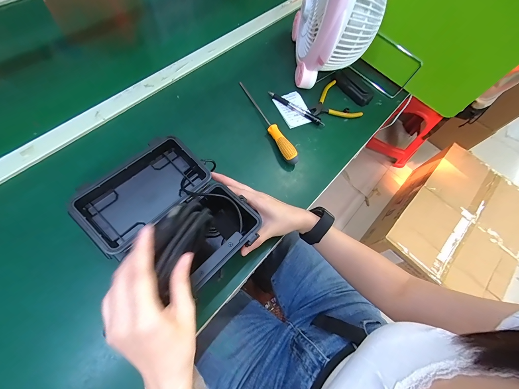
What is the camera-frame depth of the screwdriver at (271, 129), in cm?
52.1
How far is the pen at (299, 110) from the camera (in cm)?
54.5
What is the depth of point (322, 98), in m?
0.560
